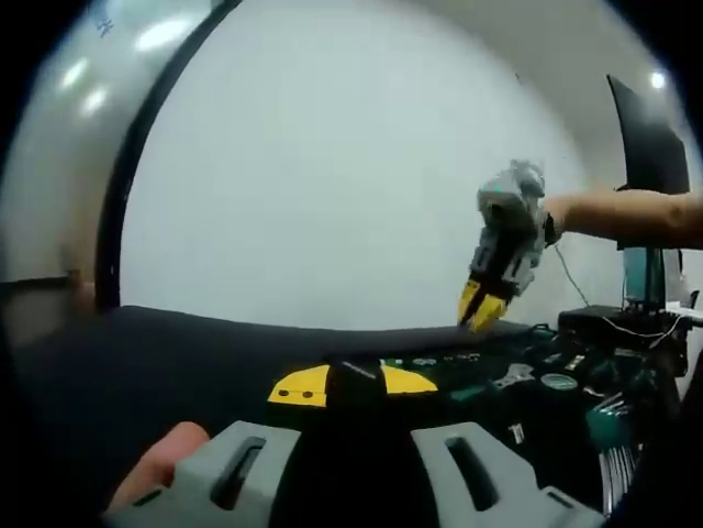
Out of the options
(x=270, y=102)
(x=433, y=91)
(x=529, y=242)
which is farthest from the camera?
(x=433, y=91)

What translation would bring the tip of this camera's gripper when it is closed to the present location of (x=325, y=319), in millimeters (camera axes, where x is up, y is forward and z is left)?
(-80, 407, 68)

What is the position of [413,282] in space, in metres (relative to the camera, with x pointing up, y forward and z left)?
(-0.049, 0.604, -0.153)

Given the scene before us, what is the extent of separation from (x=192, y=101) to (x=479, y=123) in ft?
3.135

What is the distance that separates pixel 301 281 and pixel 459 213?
496mm

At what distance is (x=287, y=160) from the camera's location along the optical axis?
48.5cm

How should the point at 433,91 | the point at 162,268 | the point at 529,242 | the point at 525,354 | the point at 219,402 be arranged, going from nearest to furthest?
the point at 219,402 → the point at 529,242 → the point at 525,354 → the point at 162,268 → the point at 433,91

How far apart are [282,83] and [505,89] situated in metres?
1.113

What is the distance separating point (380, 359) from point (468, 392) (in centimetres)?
12.3

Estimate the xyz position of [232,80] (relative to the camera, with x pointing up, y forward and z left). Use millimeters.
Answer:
(492, 415, 333)

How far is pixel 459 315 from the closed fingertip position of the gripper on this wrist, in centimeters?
16.7

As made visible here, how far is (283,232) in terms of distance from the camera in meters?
0.492

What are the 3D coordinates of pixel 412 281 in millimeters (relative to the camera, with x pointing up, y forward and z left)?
(-46, 603, -150)

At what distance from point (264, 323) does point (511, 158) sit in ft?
3.499

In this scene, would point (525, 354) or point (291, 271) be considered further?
point (291, 271)

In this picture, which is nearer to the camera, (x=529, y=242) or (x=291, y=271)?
(x=529, y=242)

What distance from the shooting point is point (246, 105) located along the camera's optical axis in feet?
1.439

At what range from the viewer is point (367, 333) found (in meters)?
0.521

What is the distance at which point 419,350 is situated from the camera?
32.4cm

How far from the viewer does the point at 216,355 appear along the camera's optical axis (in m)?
0.261

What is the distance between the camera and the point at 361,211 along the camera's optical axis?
1.802ft

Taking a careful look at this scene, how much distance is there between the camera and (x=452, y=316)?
0.657 meters

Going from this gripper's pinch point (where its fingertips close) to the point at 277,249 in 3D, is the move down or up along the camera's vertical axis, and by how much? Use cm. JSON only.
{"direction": "up", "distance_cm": 8.2}

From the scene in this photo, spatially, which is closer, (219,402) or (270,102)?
(219,402)

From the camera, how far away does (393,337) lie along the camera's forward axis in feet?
1.580

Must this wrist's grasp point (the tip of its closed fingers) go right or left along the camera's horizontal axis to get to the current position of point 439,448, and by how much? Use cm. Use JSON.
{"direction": "right", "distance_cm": 2.6}

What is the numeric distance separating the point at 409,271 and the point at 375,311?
0.453 feet
